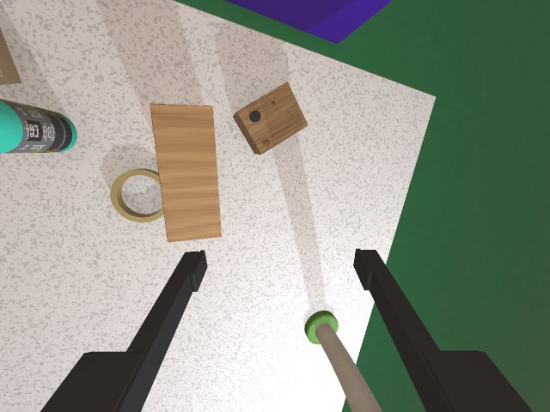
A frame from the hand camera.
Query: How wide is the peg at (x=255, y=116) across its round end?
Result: ~0.7 inches
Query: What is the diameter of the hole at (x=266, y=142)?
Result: ~0.5 inches
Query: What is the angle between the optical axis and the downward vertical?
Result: ~21 degrees
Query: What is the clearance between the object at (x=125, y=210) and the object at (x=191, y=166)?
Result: ~0.7 inches
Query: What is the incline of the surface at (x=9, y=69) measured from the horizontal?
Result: ~90 degrees
